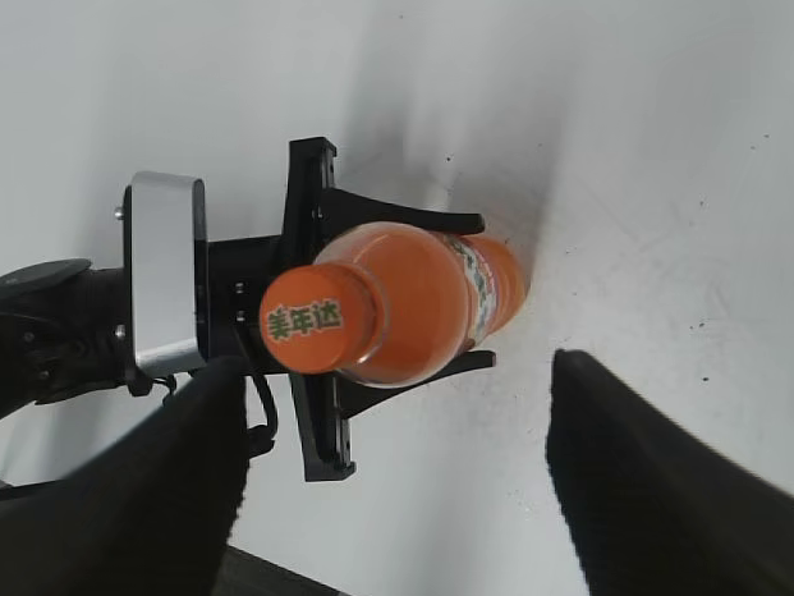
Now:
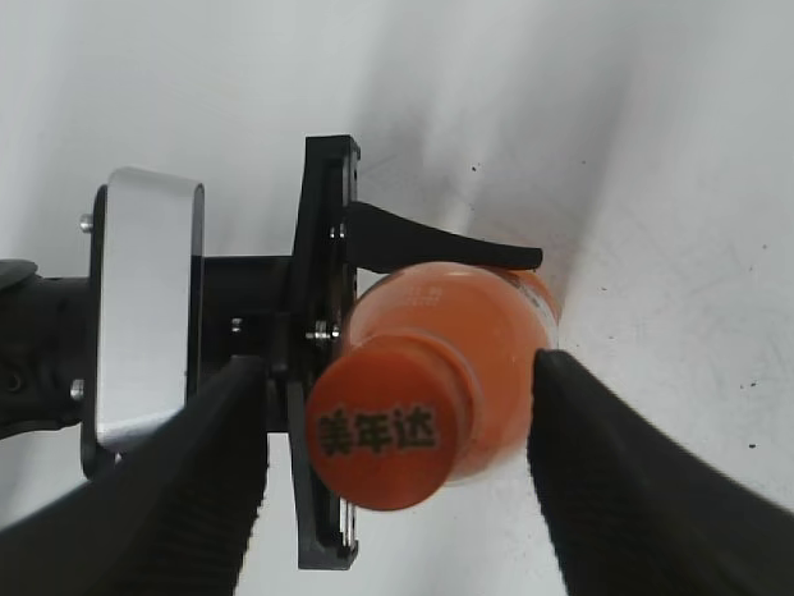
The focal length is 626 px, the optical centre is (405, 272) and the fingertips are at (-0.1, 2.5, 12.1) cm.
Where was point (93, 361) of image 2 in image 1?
[129, 309]
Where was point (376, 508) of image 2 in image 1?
[307, 369]
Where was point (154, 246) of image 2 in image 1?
[165, 226]
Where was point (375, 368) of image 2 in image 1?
[302, 278]
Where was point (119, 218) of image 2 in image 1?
[140, 208]
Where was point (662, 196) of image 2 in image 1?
[611, 167]
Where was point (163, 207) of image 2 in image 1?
[169, 198]
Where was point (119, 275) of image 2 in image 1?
[142, 248]
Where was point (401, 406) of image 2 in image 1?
[317, 302]
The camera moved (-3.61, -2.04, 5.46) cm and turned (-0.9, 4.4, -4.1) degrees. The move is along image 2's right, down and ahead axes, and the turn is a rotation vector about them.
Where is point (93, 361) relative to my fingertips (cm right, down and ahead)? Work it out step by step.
In image 1: (129, 309)
Lens distortion: small
Without the rotation = (129, 309) rotated by (0.9, -4.4, 4.1) degrees = (68, 278)
Disparity in y = 278 - 361 = -83 px
Pixels from centre = 278 - 272 = 6 px
Depth = (focal length × move down - pixels from centre × move ahead) / disparity = (626 × (-2.04) - 6 × 5.46) / (-83) = (-1277.04 - 32.76) / (-83) = -1309.8 / (-83) = 15.8 cm
Right of the camera = (x - centre x) × depth / focal length = (93 - 405) × 15.8 / 626 = -7.9 cm
Down from the camera = (y - centre y) × depth / focal length = (361 - 272) × 15.8 / 626 = 2.2 cm
From the fingertips = (right, down, depth) - fingertips = (-7.9, 2.2, 15.8) - (-0.1, 2.5, 12.1) = (-7.8, -0.3, 3.7) cm
Would closing now pinch that exact spot? no
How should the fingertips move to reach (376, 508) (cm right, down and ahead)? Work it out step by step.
In image 1: (307, 369)
Lens distortion: small
Without the rotation = (307, 369) rotated by (0.9, -4.4, 4.1) degrees = (251, 351)
Disparity in y = 351 - 508 = -157 px
Pixels from centre = 351 - 272 = 79 px
Depth = (focal length × move down - pixels from centre × move ahead) / disparity = (626 × (-2.04) - 79 × 5.46) / (-157) = (-1277.04 - 431.34) / (-157) = -1708.38 / (-157) = 10.9 cm
Right of the camera = (x - centre x) × depth / focal length = (376 - 405) × 10.9 / 626 = -0.5 cm
Down from the camera = (y - centre y) × depth / focal length = (508 - 272) × 10.9 / 626 = 4.1 cm
From the fingertips = (right, down, depth) - fingertips = (-0.5, 4.1, 10.9) - (-0.1, 2.5, 12.1) = (-0.4, 1.6, -1.2) cm
Would closing now pinch that exact spot? yes
